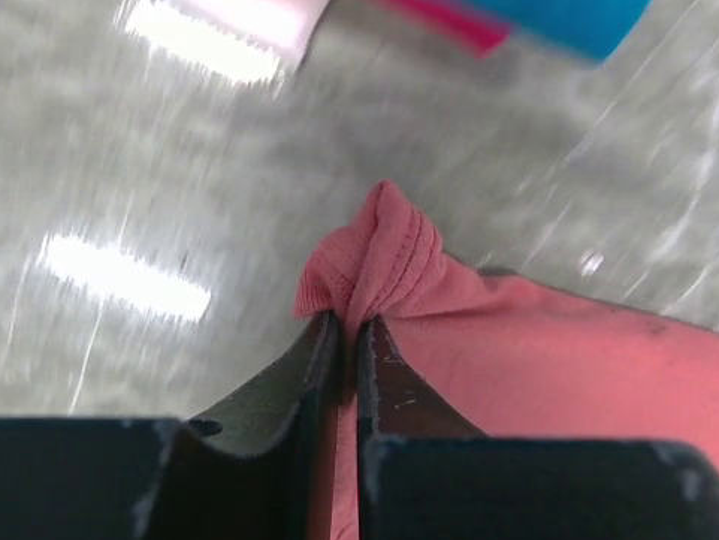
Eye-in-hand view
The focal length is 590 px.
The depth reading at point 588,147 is 178 millimeters.
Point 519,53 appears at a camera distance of 168 millimeters.
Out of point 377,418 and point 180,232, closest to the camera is point 377,418.
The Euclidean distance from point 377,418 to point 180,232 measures 111 millimeters.
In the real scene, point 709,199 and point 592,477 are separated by 189 millimeters, point to point.
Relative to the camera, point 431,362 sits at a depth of 175 millimeters.
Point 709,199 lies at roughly 187 millimeters from the camera.
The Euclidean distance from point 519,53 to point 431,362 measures 95 millimeters.
